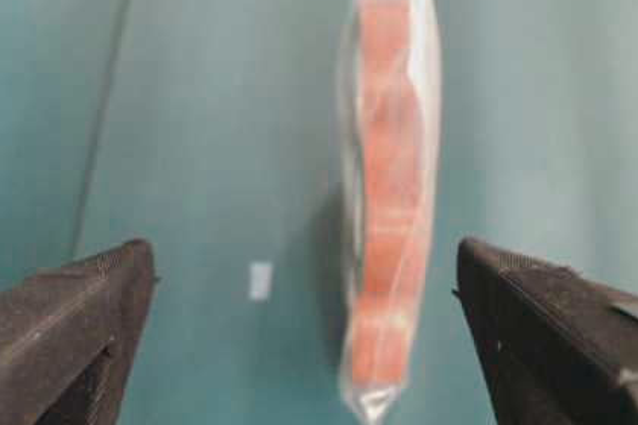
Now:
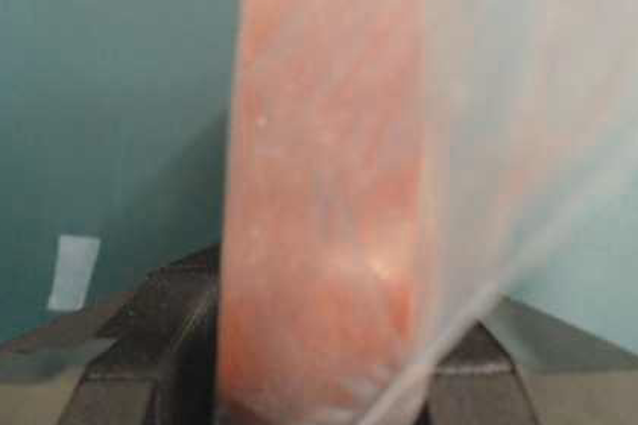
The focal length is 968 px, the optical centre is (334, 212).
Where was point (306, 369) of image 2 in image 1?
[386, 267]
